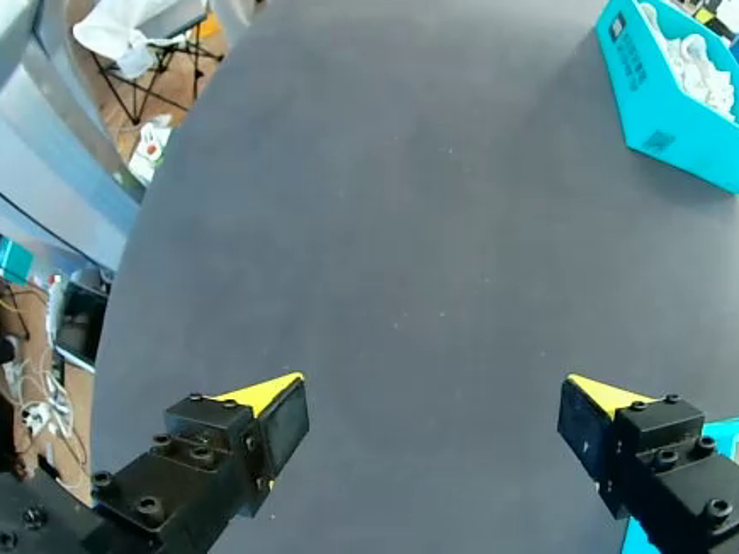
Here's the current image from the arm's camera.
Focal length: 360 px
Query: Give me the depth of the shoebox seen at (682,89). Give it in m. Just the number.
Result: 0.276
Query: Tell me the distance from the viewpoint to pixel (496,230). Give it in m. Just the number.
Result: 0.372
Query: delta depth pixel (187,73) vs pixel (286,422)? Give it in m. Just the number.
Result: 1.334
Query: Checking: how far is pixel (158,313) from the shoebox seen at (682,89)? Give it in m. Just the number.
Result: 0.693
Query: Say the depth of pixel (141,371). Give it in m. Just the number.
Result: 0.333
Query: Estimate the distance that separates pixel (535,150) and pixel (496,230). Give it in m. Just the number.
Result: 0.137
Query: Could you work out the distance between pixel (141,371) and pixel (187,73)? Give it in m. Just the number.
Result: 1.708
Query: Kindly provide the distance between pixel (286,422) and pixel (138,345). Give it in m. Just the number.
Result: 0.340
